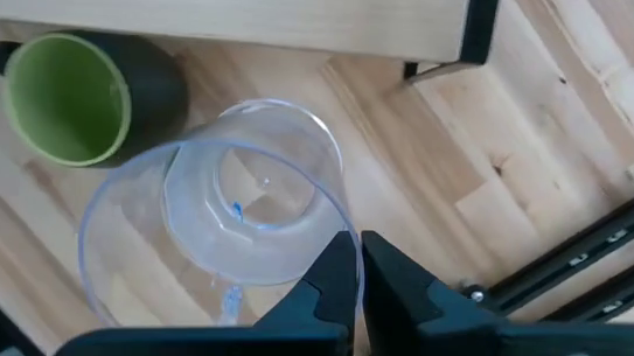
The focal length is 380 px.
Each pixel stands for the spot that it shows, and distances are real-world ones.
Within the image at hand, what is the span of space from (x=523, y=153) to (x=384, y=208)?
12.9 centimetres

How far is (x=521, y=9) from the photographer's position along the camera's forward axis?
0.301m

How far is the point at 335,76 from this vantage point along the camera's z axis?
326 millimetres

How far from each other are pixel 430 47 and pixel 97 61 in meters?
0.252

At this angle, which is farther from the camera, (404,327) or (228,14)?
(228,14)

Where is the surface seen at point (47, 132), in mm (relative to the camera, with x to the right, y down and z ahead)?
(-189, -32, 268)

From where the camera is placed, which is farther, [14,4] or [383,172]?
[383,172]

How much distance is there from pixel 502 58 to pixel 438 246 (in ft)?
0.565

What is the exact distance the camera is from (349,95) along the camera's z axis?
0.328 meters

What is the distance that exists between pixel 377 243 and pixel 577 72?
0.310m

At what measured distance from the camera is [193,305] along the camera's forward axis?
0.796ft

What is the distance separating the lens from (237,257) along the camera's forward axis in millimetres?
107

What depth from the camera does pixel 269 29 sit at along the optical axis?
0.611 feet

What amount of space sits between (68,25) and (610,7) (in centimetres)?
37.9

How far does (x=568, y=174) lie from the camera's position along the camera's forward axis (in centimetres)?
32.4

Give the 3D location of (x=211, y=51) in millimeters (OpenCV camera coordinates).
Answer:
(-91, -110, 332)

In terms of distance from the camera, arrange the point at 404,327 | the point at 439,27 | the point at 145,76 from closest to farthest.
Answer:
the point at 404,327
the point at 439,27
the point at 145,76

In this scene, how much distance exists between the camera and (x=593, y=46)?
0.989ft

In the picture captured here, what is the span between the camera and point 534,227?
0.335m

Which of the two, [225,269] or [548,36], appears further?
[548,36]

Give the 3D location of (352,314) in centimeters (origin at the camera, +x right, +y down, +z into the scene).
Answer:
(0.6, 2.3, 6.2)

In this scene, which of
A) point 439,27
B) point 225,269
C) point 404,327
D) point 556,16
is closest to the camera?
point 404,327

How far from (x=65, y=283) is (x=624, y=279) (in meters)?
0.537
